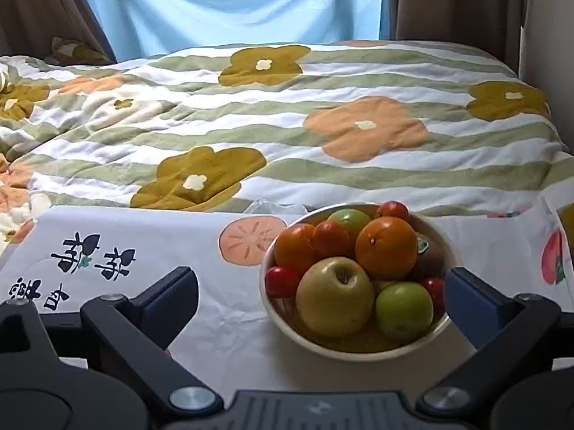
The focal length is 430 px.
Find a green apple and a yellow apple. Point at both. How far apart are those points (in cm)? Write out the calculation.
Green apple: at (404, 310), depth ~ 35.7 cm
Yellow apple: at (334, 296), depth ~ 36.2 cm
Difference in the image plane ~ 6.2 cm
Depth difference = 36.2 - 35.7 = 0.5 cm
Distance = sqrt(difference in the image plane**2 + depth difference**2) = sqrt(6.2**2 + 0.5**2) = 6.2 cm
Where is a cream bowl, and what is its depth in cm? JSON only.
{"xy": [295, 331], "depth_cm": 37.4}
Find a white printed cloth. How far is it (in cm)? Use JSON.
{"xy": [220, 325], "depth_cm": 41.0}
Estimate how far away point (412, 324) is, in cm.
35.5
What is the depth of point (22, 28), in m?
1.541
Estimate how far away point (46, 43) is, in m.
1.645
